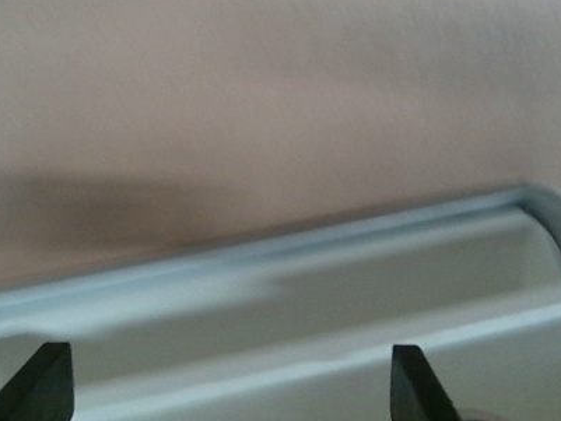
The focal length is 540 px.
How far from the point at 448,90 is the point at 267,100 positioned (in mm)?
82

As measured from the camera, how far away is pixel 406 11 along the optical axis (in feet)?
0.73

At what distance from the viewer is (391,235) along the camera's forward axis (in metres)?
0.25

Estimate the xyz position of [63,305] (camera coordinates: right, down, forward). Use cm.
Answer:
(-9.4, 4.1, 23.5)

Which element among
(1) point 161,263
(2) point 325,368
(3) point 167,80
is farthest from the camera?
(1) point 161,263

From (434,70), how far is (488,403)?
13.6cm

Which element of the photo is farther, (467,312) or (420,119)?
(420,119)

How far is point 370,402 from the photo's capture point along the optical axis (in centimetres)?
18.7

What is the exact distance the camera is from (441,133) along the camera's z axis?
9.87 inches

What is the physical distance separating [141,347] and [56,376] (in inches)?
3.94

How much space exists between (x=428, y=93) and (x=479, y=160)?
4.5cm

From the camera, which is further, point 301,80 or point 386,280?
point 386,280

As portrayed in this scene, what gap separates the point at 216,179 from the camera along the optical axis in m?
0.24

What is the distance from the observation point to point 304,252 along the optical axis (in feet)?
0.81

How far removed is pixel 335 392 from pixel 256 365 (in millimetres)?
27

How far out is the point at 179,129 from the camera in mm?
227

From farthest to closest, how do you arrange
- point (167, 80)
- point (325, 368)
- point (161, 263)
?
point (161, 263) > point (167, 80) > point (325, 368)

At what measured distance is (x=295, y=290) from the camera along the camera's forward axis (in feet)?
0.80

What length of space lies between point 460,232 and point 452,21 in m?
0.09

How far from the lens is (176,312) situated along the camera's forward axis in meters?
0.24

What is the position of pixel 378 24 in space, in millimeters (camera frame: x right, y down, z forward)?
(41, -78, 223)

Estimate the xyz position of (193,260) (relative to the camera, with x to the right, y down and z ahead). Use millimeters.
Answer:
(-39, 22, 245)
